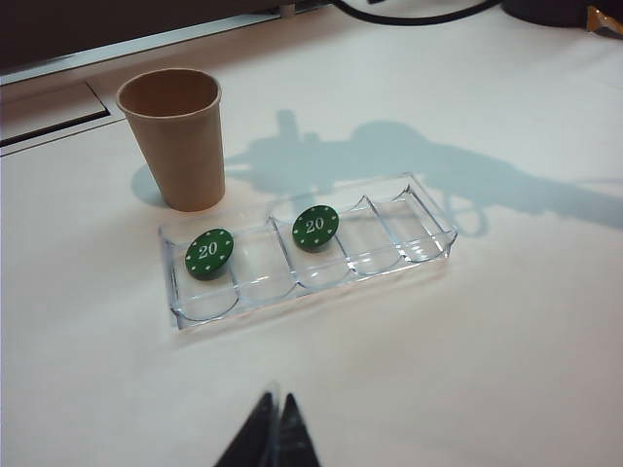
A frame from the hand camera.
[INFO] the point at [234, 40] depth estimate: 62.1 cm
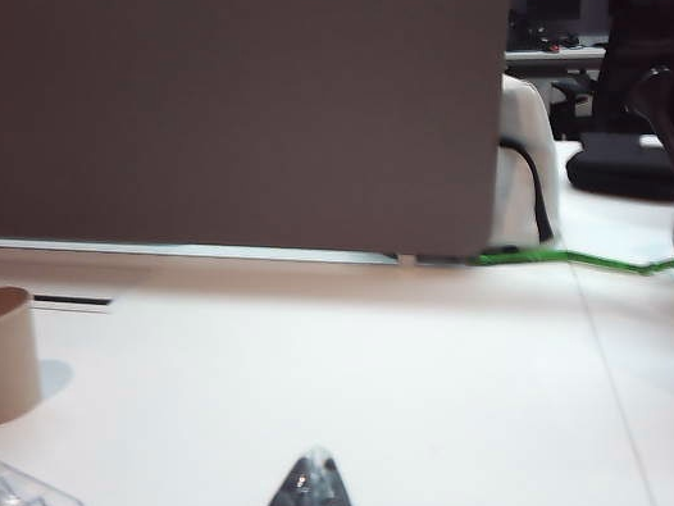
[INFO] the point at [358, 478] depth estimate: 40.9 cm
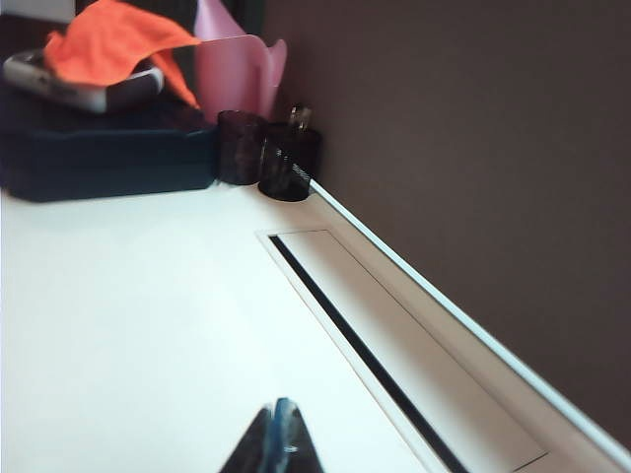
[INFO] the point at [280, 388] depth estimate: 37.1 cm
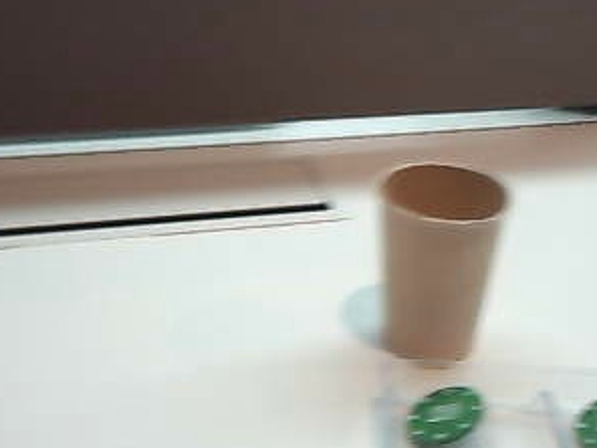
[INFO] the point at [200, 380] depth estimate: 48.6 cm
